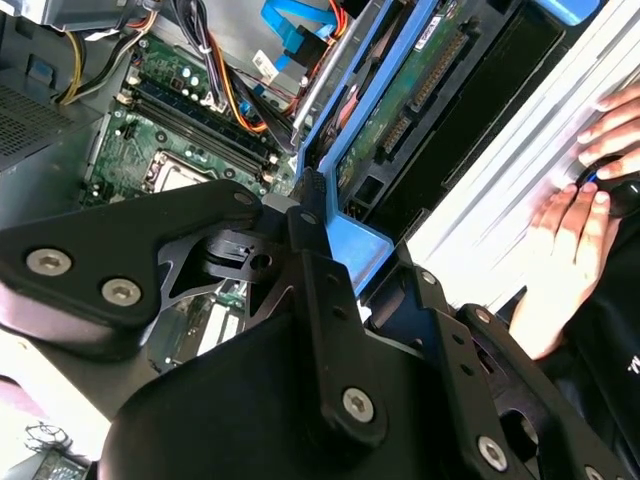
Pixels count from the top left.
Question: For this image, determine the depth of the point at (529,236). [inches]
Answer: Roughly 18 inches

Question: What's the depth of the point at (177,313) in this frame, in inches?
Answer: Roughly 18 inches

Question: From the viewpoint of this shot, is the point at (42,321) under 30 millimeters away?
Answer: Nope

